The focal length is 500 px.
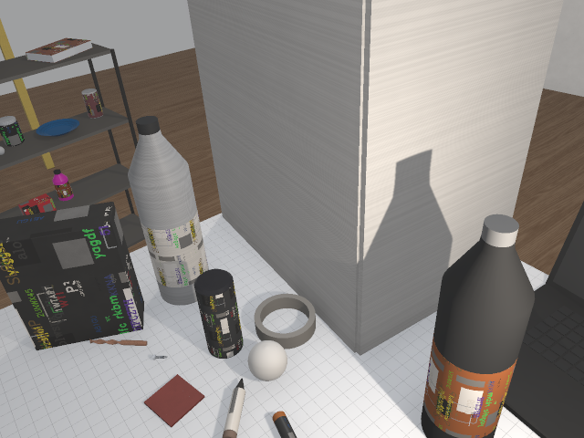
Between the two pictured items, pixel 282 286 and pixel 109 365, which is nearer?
pixel 109 365

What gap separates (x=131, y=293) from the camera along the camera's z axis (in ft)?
2.470

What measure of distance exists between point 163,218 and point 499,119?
0.482 meters

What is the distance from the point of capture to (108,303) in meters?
0.753

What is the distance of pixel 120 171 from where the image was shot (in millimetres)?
2547

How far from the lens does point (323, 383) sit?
0.694 meters

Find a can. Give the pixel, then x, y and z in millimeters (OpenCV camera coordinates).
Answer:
(219, 313), at (-98, 128, 683)

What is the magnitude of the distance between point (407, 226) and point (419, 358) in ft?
0.678

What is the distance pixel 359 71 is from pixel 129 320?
523mm

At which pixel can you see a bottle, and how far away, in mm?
[167,213], 735 mm

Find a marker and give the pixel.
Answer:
(234, 411)

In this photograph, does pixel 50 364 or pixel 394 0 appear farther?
pixel 50 364

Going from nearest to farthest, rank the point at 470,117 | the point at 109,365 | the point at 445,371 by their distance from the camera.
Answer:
the point at 445,371, the point at 470,117, the point at 109,365

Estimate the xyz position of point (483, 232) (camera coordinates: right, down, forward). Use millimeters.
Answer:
(176, 12, 460)

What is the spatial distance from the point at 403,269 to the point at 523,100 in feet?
0.892

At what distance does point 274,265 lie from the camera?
889 mm

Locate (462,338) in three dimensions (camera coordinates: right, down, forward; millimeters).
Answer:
(168, 117, 493)

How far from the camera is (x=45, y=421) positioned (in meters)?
0.671

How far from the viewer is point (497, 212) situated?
75.4 cm

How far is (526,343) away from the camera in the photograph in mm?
714
